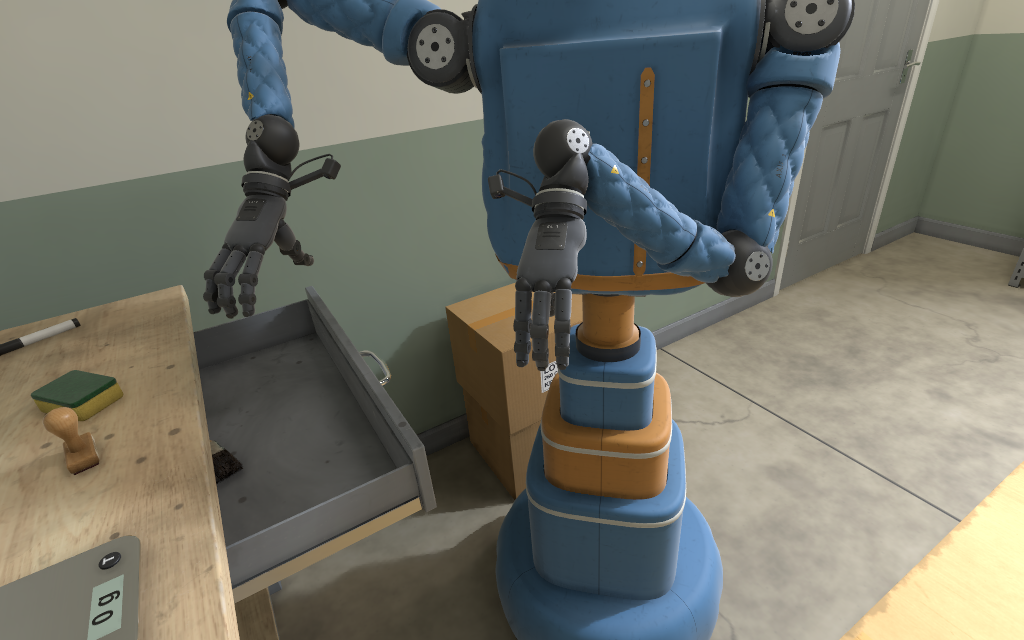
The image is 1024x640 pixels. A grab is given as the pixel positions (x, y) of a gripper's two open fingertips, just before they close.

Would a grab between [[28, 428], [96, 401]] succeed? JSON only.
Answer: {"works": false, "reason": "misses"}

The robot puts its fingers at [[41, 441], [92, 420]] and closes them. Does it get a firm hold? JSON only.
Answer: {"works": true}

